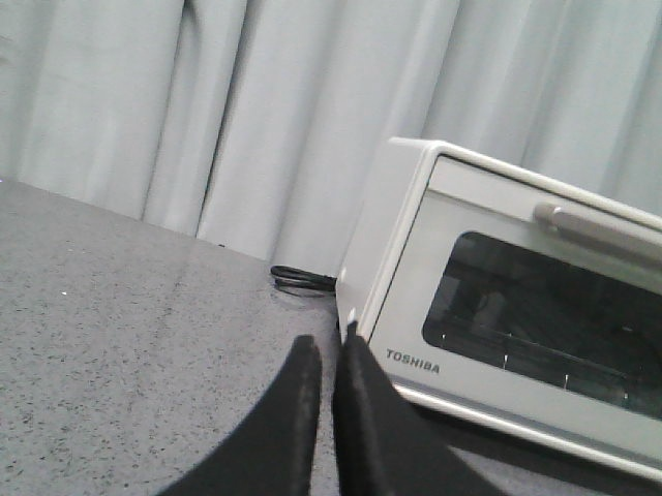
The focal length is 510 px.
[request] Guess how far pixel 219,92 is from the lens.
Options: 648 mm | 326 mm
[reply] 648 mm
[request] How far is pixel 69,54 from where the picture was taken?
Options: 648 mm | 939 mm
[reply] 648 mm
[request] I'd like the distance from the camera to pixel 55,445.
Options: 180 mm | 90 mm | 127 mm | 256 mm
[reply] 256 mm
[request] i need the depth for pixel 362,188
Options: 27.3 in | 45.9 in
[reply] 27.3 in
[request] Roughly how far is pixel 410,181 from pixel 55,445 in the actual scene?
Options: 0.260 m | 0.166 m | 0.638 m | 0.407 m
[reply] 0.260 m
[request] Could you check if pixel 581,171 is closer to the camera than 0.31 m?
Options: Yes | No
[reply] No
